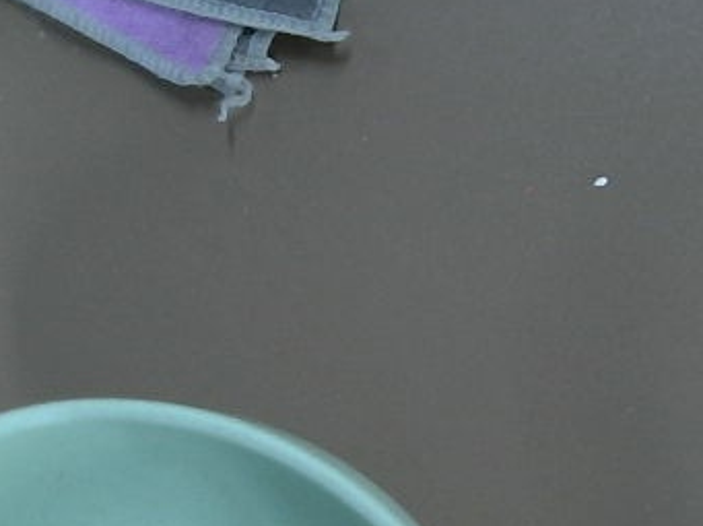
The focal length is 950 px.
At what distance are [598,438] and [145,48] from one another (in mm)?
170

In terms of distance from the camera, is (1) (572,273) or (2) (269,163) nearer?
(1) (572,273)

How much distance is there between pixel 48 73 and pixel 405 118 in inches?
4.40

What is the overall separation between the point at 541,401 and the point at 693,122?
8.5 centimetres

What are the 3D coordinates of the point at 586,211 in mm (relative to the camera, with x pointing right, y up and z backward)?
(64, 14, -255)

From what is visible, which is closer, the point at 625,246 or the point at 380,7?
the point at 625,246

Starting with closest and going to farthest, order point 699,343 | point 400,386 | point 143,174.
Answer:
point 699,343 → point 400,386 → point 143,174

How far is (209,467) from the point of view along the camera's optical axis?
198 millimetres

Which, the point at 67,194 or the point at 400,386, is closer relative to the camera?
the point at 400,386

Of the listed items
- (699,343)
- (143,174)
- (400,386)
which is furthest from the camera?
(143,174)

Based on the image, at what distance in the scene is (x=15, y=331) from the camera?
301 mm

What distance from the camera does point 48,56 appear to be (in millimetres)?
301

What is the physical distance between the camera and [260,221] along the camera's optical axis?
0.921 ft

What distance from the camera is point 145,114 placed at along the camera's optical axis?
0.29 metres

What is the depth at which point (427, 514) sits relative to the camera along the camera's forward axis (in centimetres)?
26.4

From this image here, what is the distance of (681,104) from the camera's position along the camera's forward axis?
0.817 ft

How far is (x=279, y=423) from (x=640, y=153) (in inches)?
5.00

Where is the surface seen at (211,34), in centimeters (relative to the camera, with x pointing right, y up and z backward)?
(-3.9, 6.5, -27.9)

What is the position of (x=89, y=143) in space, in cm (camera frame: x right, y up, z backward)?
(-7.8, 3.6, -29.6)

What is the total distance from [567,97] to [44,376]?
176mm

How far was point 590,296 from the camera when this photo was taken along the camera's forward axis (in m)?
0.25

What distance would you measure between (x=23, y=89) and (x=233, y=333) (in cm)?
10.0

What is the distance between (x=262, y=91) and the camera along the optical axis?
0.924 feet
